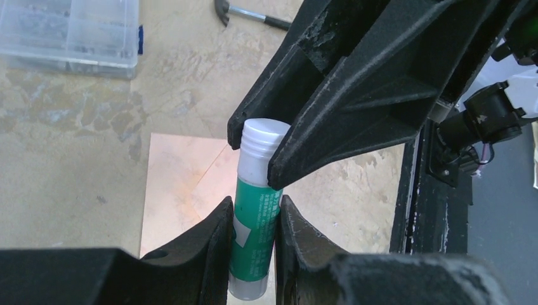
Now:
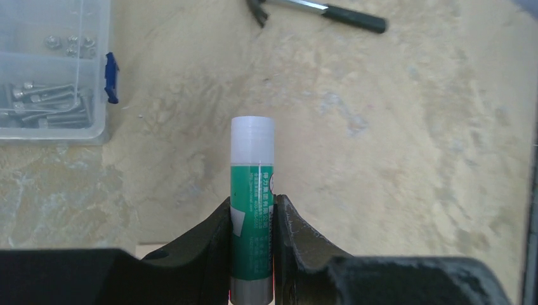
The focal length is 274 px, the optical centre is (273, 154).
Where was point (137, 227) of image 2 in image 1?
[151, 124]
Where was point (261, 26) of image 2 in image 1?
[225, 26]
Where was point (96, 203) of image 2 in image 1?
[127, 109]
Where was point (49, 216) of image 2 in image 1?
[101, 113]
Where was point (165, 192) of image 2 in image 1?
[167, 108]
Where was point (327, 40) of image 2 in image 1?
[267, 36]
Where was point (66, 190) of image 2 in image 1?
[110, 101]
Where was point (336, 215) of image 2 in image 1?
hidden
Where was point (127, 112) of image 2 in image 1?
[145, 64]
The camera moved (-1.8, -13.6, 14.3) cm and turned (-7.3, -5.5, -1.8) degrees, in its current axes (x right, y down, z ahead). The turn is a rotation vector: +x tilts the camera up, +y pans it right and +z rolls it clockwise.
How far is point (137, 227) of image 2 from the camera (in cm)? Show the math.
In image 1: (151, 124)
Lens distortion: small
With the camera's turn undone = (151, 124) rotated by (7.3, 5.5, 1.8) degrees = (180, 86)
Disparity in y = 86 − 227 = -141 px
Pixels from centre = 86 − 154 = -68 px
Depth = (focal length × move down − pixels from centre × move ahead) ÷ disparity = (274 × (-13.6) − (-68) × 14.3) ÷ (-141) = (-3726.4 − (-972.4)) ÷ (-141) = -2754 ÷ (-141) = 19.5 cm
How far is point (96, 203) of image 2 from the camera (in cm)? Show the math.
In image 1: (127, 109)
Lens distortion: small
With the camera's turn undone = (127, 109) rotated by (7.3, 5.5, 1.8) degrees = (157, 71)
Disparity in y = 71 − 203 = -132 px
Pixels from centre = 71 − 154 = -83 px
Depth = (focal length × move down − pixels from centre × move ahead) ÷ disparity = (274 × (-13.6) − (-83) × 14.3) ÷ (-132) = (-3726.4 − (-1186.9)) ÷ (-132) = -2539.5 ÷ (-132) = 19.2 cm
